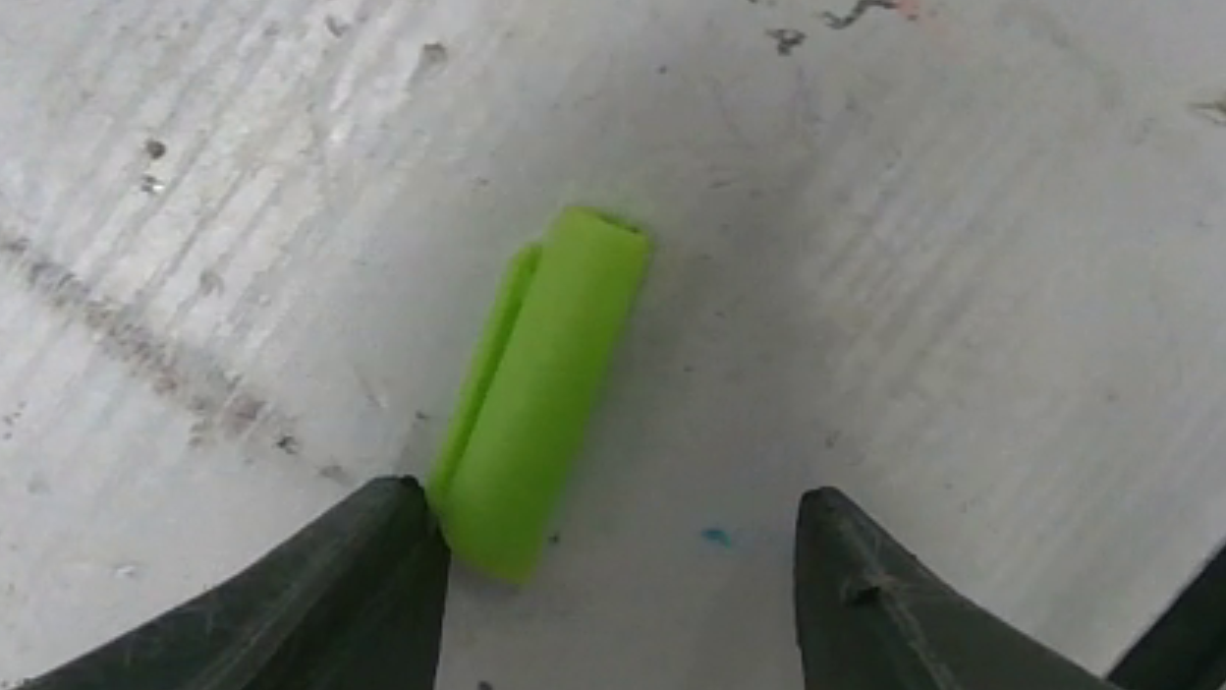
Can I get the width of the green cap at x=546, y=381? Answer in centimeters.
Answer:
1.5
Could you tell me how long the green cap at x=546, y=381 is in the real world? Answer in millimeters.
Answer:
44
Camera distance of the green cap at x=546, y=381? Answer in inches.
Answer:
5.6
